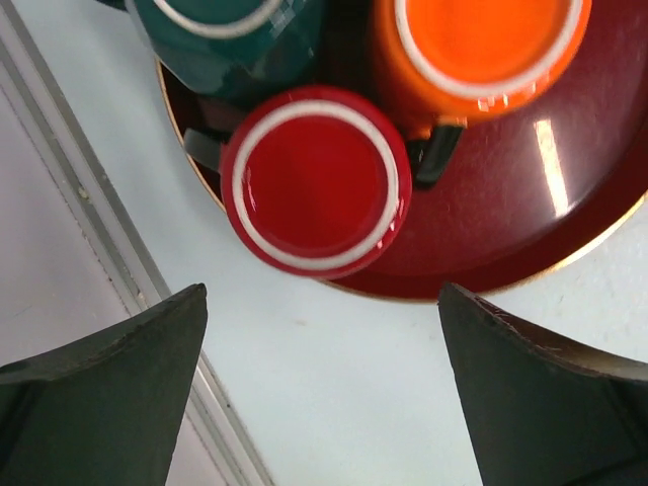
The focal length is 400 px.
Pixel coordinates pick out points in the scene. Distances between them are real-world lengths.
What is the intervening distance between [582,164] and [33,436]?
278 millimetres

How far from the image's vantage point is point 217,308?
0.275 m

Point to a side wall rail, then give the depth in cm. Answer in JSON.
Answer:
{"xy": [92, 213], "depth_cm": 29.2}

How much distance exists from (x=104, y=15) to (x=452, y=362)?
27.2 centimetres

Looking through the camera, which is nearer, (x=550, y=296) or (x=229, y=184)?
(x=229, y=184)

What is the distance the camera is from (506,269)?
24.2 cm

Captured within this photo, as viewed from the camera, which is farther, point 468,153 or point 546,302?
point 546,302

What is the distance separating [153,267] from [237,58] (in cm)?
18.7

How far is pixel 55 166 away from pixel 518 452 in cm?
33.3

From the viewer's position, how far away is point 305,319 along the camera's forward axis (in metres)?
0.272

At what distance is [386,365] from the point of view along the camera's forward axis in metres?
0.277

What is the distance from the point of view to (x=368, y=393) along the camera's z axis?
0.282 metres

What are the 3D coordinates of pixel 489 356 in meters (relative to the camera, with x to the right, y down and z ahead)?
(0.043, 0.031, 0.103)

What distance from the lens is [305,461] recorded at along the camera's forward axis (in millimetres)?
297

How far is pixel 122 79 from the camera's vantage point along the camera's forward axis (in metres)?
0.246

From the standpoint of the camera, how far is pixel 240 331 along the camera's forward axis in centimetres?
27.7

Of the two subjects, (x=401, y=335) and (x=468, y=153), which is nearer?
(x=468, y=153)

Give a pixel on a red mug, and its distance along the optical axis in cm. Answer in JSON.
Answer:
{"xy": [316, 182], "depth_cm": 16.2}

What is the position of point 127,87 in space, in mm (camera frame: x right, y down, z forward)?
(-126, -95, 247)
